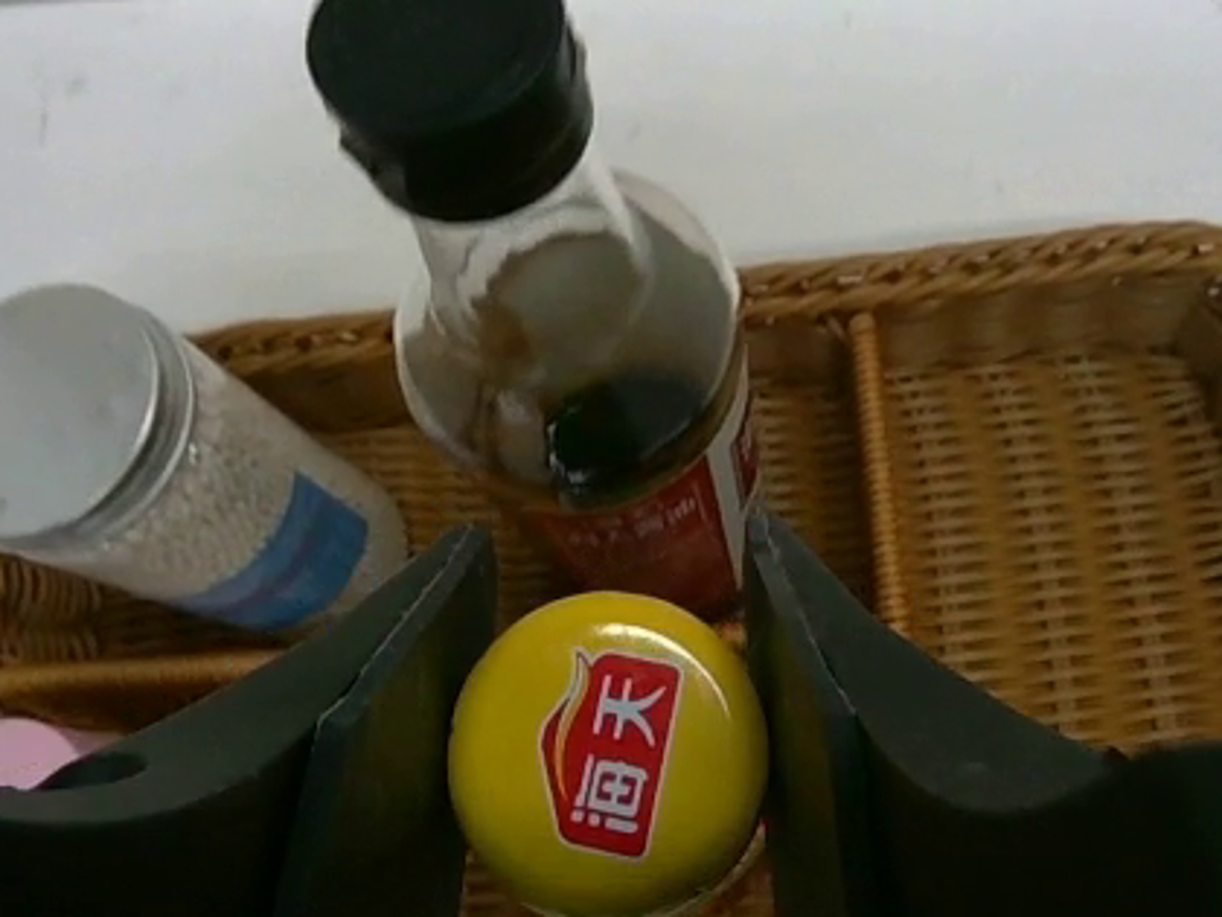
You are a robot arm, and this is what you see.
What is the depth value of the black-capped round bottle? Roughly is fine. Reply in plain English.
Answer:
The z-distance from the camera to the black-capped round bottle is 7 inches.
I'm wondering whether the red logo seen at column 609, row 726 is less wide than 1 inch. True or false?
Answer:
true
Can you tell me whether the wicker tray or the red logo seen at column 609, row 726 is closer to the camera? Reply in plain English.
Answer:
Checking the wicker tray against the red logo seen at column 609, row 726, the one with less depth is the red logo.
